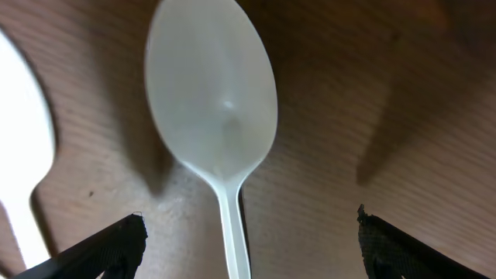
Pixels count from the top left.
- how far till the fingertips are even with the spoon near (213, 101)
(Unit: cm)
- 1.1 cm.
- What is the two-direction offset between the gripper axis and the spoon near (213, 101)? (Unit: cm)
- Left by 1.1 cm, then up by 4.7 cm.
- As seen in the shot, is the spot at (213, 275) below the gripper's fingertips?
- Yes.
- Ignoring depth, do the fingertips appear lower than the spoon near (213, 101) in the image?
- Yes.
